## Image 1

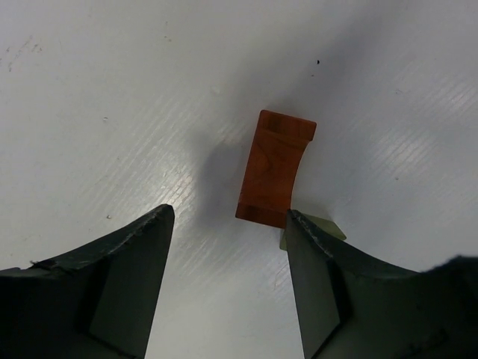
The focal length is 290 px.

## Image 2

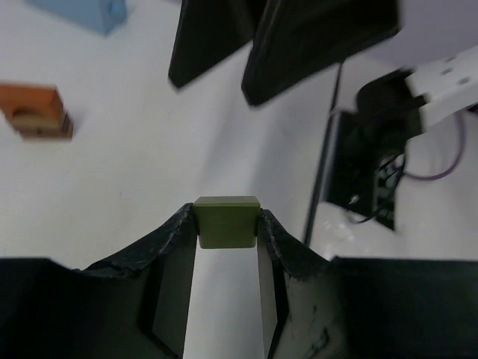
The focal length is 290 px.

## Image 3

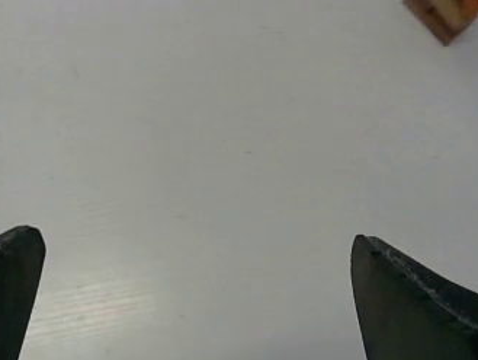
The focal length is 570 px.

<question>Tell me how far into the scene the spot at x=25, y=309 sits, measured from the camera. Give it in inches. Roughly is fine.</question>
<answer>5 inches</answer>
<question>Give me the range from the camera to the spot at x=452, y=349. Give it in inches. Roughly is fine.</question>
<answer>3 inches</answer>
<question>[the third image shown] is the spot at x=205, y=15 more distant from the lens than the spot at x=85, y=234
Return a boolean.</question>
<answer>true</answer>
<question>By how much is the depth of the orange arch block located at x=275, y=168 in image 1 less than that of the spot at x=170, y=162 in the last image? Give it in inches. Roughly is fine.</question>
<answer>12 inches</answer>
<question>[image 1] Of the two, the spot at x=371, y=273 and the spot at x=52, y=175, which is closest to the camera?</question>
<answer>the spot at x=371, y=273</answer>
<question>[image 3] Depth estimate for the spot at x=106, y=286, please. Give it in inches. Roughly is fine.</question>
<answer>17 inches</answer>
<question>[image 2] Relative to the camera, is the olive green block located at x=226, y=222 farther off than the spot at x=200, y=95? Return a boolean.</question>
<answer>false</answer>
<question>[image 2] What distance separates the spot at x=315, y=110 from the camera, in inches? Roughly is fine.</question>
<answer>21 inches</answer>
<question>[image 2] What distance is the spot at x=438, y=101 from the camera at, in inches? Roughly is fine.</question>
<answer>13 inches</answer>
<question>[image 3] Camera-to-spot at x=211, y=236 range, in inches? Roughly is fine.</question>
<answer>18 inches</answer>
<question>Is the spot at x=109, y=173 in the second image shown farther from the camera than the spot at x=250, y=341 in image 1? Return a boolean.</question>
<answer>true</answer>
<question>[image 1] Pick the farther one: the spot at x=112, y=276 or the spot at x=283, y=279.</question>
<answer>the spot at x=283, y=279</answer>
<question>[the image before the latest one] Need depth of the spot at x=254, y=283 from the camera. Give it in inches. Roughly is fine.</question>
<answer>14 inches</answer>
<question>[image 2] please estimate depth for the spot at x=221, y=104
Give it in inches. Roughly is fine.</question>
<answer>19 inches</answer>
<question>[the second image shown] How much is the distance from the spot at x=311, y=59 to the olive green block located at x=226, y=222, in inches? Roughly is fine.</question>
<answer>3 inches</answer>
